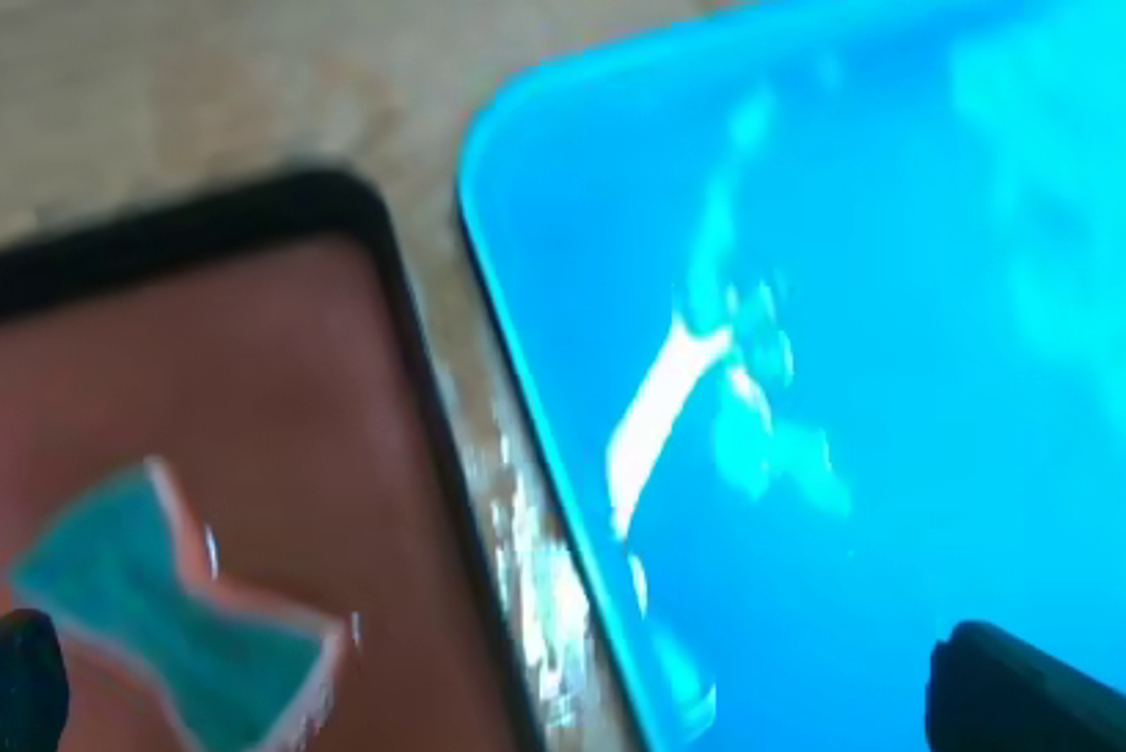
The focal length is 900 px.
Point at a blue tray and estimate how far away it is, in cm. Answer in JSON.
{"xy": [937, 260], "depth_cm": 31.2}
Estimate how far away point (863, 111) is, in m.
0.329
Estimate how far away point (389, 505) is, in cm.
28.8
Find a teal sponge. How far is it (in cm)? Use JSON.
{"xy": [180, 632], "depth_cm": 25.1}
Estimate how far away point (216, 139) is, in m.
0.328
